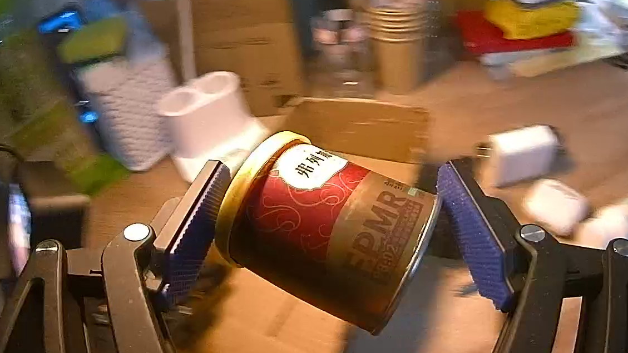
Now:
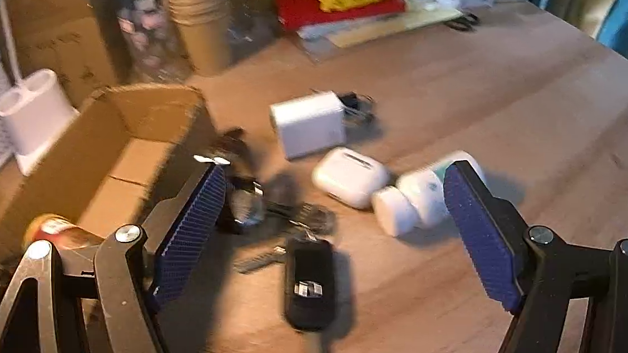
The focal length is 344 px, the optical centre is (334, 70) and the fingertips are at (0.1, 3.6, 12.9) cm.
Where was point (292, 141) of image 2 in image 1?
[507, 170]
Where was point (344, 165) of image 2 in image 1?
[553, 196]
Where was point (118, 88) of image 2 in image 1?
[318, 98]
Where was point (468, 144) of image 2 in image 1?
out of view
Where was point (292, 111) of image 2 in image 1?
[513, 141]
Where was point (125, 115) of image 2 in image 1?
[319, 127]
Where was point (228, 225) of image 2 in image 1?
[448, 250]
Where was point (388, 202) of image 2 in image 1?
[599, 232]
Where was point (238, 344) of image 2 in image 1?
out of view
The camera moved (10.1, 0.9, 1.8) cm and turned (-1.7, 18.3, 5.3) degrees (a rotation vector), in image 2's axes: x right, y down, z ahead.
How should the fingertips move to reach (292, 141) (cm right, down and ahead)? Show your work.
Match in image 1: (507, 170)
Lens distortion: too large to triangulate
Depth ≈ 28.6 cm
Right of the camera = (x − centre x) × depth ÷ focal length = (292 − 334) × 28.6 ÷ 344 = -3.5 cm
Down from the camera = (y − centre y) × depth ÷ focal length = (141 − 70) × 28.6 ÷ 344 = 5.9 cm
From the fingertips = (right, down, depth) − fingertips = (-3.5, 5.9, 28.6) − (0.1, 3.6, 12.9) = (-3.6, 2.3, 15.7) cm
Between the fingers? no
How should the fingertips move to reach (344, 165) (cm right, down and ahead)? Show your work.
Match in image 1: (553, 196)
Lens distortion: too large to triangulate
Depth ≈ 26.3 cm
Right of the camera ≈ 0.8 cm
Down from the camera ≈ 7.5 cm
From the fingertips = (right, down, depth) − fingertips = (0.8, 7.5, 26.3) − (0.1, 3.6, 12.9) = (0.7, 3.9, 13.4) cm
Between the fingers? no
